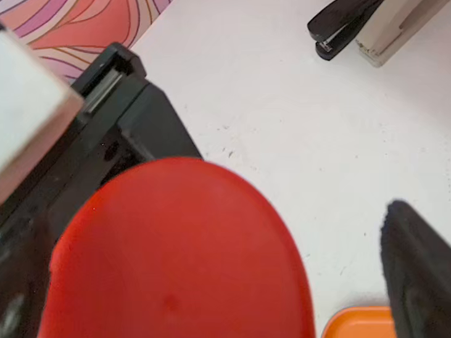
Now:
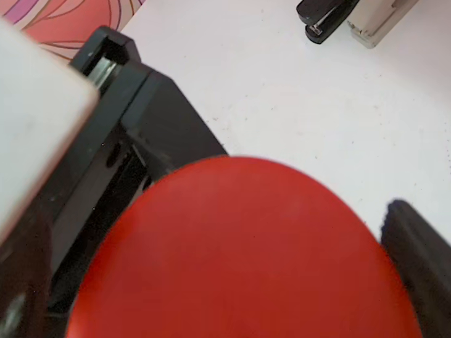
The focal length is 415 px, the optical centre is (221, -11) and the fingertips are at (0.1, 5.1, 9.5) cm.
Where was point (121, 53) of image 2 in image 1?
[127, 66]
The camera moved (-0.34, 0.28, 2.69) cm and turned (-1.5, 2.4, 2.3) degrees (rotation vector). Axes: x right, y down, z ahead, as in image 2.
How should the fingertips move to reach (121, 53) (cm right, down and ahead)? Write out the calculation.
In image 1: (127, 66)
Lens distortion: small
Corrected for the turn = (127, 66) rotated by (1.5, -2.4, -2.3) degrees = (112, 60)
Shift in x = 112 - 121 = -9 px, too small to triangulate
Depth ≈ 14.9 cm
Right of the camera ≈ -3.6 cm
Down from the camera ≈ 2.1 cm
From the fingertips = (right, down, depth) - fingertips = (-3.6, 2.1, 14.9) - (0.1, 5.1, 9.5) = (-3.7, -3.0, 5.4) cm
Between the fingers? no
